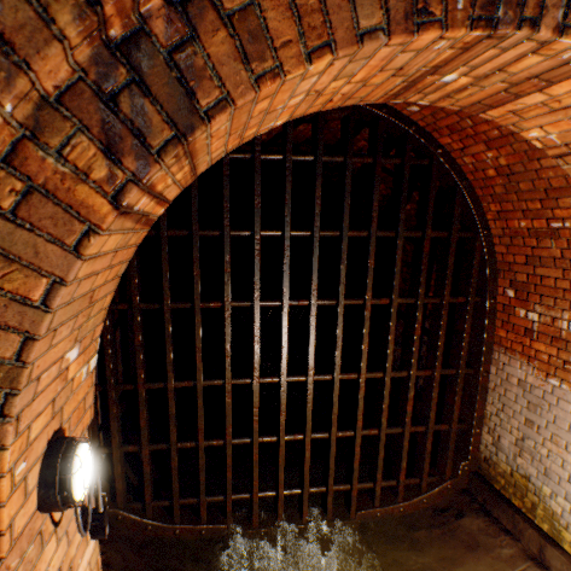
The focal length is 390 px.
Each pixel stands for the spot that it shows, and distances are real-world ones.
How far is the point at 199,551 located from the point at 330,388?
230 centimetres

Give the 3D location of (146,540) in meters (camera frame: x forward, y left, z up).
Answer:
(3.92, 1.53, -2.81)

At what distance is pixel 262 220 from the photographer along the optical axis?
1567 centimetres

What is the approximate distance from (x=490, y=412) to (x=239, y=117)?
15.2ft

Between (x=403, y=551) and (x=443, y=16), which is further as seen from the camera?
(x=403, y=551)

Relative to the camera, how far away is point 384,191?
592cm

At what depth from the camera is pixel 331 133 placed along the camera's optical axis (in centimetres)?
516

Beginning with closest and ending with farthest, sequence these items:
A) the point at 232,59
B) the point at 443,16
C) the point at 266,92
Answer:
the point at 232,59 → the point at 266,92 → the point at 443,16

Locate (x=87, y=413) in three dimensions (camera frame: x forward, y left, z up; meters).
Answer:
(1.75, 0.96, -0.62)

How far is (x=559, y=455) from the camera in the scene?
12.2 feet

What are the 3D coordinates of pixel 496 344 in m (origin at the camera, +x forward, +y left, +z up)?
(4.51, -2.36, -0.69)

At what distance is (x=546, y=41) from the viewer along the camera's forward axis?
4.46 ft

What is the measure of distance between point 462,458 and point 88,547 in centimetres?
448

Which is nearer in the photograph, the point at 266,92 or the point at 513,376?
the point at 266,92

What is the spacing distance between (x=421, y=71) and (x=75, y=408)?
6.36 ft

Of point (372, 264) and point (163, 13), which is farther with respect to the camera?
point (372, 264)

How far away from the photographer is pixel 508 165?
3.61 meters

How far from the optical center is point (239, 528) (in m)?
4.30

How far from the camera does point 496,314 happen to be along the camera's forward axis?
4493 millimetres

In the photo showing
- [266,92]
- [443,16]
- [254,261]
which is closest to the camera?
[266,92]

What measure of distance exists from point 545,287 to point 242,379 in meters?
3.08

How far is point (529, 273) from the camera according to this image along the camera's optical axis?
400 cm

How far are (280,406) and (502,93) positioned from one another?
335cm
